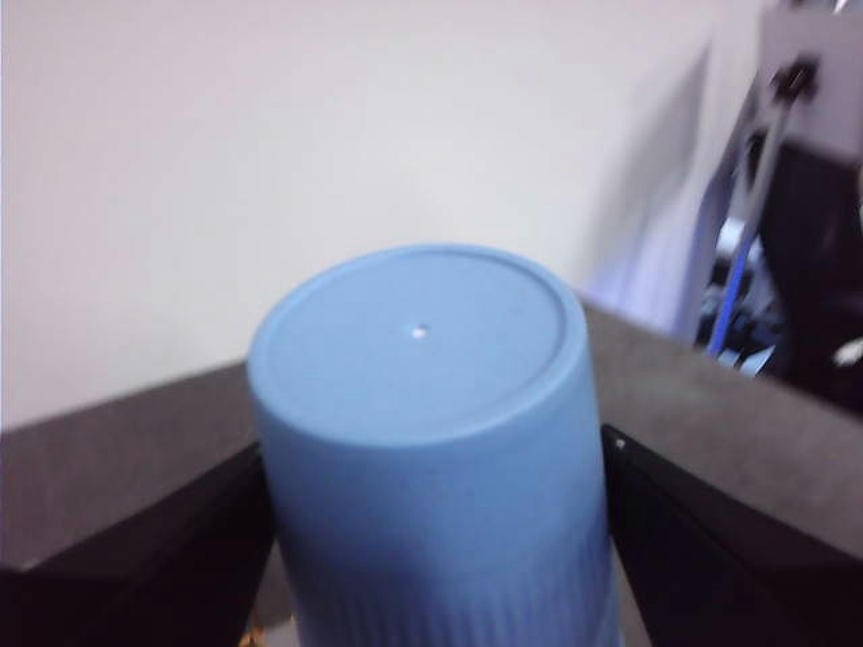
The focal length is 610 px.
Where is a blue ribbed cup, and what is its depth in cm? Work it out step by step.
Pixel: (421, 378)
Edges: (267, 470), (599, 437)
Apparent size = sqrt((599 - 267)^2 + (470 - 437)^2) = 334 px
Physical size ≈ 5.4 cm
Depth = focal length * physical size / apparent size = 610 * 5.4 / 334 = 9.9 cm
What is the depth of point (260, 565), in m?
0.115
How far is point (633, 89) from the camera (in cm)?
96.5
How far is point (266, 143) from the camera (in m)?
0.644
